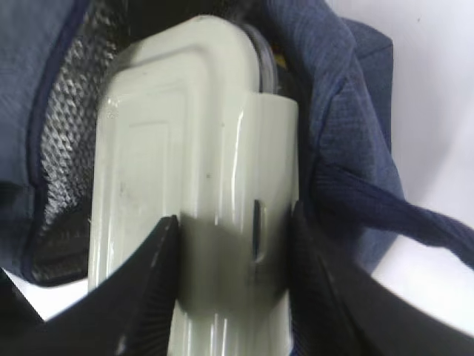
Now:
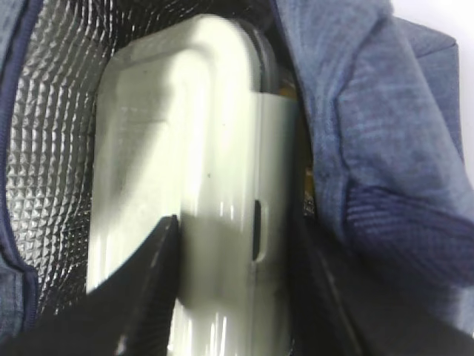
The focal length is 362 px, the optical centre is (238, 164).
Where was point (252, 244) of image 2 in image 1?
moved
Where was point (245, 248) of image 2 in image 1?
moved
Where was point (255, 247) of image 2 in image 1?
moved
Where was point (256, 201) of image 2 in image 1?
moved
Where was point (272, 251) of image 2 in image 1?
moved
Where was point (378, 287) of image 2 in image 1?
on the gripper
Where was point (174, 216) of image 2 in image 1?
moved
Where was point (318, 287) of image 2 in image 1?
on the gripper
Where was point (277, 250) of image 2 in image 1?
moved
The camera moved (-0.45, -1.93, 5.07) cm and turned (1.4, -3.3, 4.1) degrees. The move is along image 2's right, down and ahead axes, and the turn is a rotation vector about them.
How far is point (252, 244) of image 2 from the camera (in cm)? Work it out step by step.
In image 1: it moved, so can't triangulate
Estimated depth: about 9.6 cm
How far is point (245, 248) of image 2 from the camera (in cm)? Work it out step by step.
In image 1: it moved, so can't triangulate
Estimated depth: about 9.6 cm
